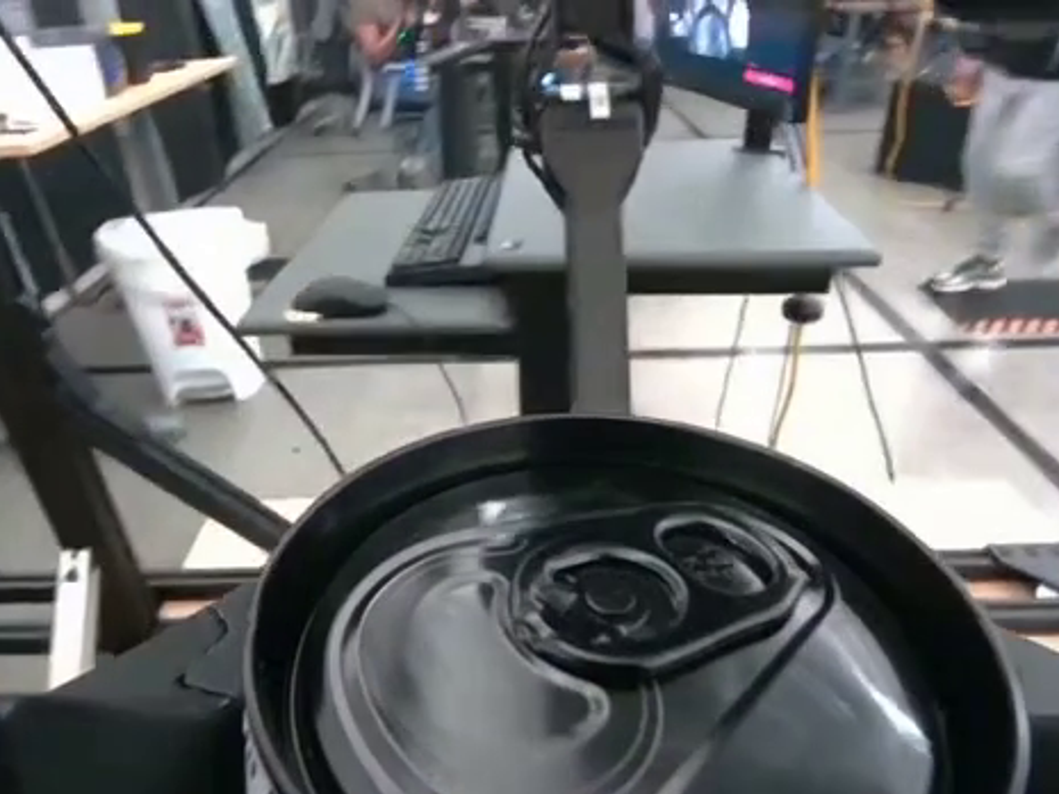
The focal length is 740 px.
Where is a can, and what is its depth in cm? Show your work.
Location: (600, 624)
Opposite edges: (251, 617), (982, 617)
Size in pixels = 982 − 251 = 731 px
Physical size ≈ 7.0 cm
Distance from the camera = focal length × physical size ÷ size in pixels = 740 × 7.0 ÷ 731 = 7.1 cm
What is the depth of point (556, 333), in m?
0.893
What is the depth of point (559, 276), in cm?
84.6
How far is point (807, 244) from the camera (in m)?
0.854
